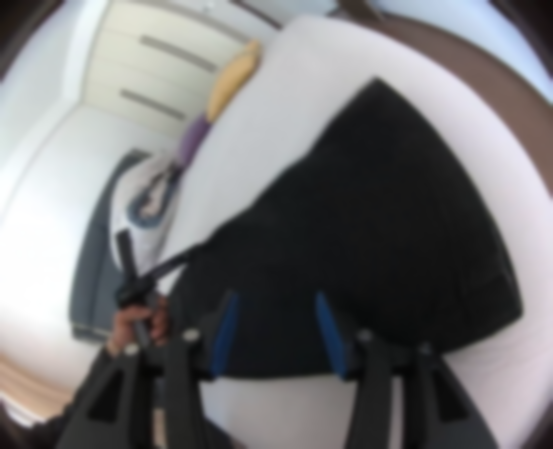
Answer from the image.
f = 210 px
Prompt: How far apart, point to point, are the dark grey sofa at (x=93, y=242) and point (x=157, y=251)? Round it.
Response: 1.0 meters

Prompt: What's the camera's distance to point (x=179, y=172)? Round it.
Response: 1.4 meters

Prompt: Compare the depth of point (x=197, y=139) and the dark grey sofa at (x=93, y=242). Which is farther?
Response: The dark grey sofa at (x=93, y=242)

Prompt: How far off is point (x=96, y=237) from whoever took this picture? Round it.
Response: 1.4 meters

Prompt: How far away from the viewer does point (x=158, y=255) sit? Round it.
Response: 1.1 meters

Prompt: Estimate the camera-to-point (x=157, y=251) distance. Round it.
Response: 1.1 meters

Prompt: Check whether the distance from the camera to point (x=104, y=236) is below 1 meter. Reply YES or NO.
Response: NO

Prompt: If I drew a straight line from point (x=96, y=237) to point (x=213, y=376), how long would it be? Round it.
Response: 2.1 meters

